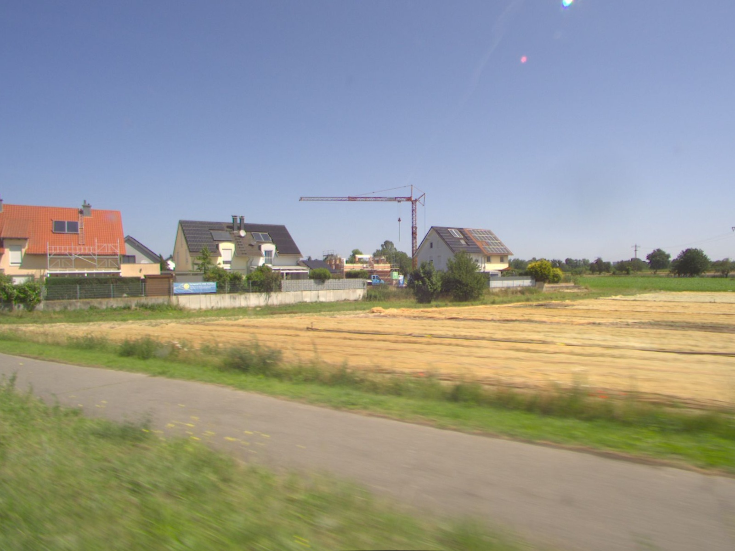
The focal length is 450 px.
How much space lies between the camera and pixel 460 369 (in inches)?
419

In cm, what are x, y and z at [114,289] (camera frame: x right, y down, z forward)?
(-2323, 124, 4268)

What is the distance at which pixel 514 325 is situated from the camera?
25237mm

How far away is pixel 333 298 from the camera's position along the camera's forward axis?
53.9 meters

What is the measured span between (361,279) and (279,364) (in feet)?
152

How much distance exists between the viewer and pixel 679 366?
37.5ft

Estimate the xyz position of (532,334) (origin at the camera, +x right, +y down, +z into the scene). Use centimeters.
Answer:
(784, 266, 2095)

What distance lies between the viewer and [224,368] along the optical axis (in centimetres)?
1030

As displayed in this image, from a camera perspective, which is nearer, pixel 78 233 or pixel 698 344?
pixel 698 344

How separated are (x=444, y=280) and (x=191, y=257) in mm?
33155

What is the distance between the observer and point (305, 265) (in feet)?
208

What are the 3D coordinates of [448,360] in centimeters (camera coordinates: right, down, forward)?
(230, 231, 1254)

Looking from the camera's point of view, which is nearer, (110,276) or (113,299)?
(113,299)

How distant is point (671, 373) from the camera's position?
11044 millimetres

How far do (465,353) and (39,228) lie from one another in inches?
2047

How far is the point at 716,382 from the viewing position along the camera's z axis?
926 centimetres

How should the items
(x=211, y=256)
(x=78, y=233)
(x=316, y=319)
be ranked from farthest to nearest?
(x=211, y=256), (x=78, y=233), (x=316, y=319)

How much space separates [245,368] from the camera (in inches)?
392

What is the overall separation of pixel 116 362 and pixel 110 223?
4931 cm

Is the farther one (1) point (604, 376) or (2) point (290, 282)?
(2) point (290, 282)

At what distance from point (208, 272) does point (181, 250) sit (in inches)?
601

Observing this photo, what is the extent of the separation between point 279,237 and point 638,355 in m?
56.4

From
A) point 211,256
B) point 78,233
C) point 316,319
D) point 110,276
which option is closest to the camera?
point 316,319
